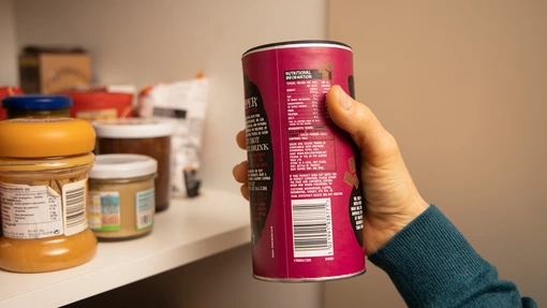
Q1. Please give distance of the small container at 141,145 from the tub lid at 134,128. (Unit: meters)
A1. roughly 0.019 m

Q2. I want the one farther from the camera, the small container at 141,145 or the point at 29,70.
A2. the point at 29,70

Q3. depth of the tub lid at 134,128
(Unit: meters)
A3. roughly 0.753 m

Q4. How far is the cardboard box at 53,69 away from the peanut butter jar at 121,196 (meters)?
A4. roughly 0.354 m

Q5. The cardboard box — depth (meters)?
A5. roughly 0.969 m

